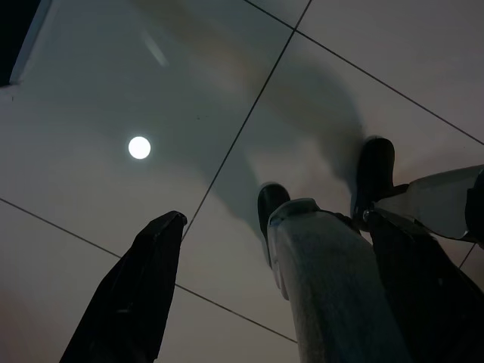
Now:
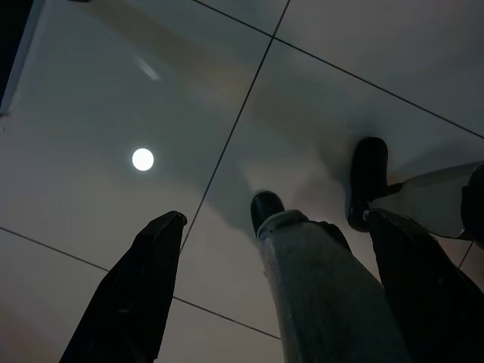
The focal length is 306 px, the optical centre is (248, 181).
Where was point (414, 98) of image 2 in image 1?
[424, 103]
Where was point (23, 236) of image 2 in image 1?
[24, 212]
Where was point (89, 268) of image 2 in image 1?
[92, 248]
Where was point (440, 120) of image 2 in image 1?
[447, 127]
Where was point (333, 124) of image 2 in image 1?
[343, 122]
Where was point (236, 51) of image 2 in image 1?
[253, 43]
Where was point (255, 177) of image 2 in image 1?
[263, 169]
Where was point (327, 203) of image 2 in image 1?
[331, 200]
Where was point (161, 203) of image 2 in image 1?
[167, 189]
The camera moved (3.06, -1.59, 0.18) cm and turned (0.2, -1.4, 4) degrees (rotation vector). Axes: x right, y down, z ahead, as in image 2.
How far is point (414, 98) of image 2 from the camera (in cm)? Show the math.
In image 1: (424, 103)
Lens distortion: small
With the camera's turn undone = (424, 103) rotated by (-0.2, 1.4, -4) degrees = (428, 91)
Disparity in x = 428 − 414 = 14 px
Pixels from centre = 428 − 248 = 180 px
Depth = (focal length × move right − pixels from centre × move ahead) / disparity = (306 × 3.06 − 180 × 0.18) / 14 = (936.36 − 32.4) / 14 = 903.96 / 14 = 64.6 cm
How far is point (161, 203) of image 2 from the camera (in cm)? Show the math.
In image 1: (167, 189)
Lens distortion: small
With the camera's turn undone = (167, 189) rotated by (-0.2, 1.4, -4) degrees = (176, 195)
Disparity in x = 176 − 161 = 15 px
Pixels from centre = 176 − 248 = -72 px
Depth = (focal length × move right − pixels from centre × move ahead) / disparity = (306 × 3.06 − (-72) × 0.18) / 15 = (936.36 − (-12.96)) / 15 = 949.32 / 15 = 63.3 cm
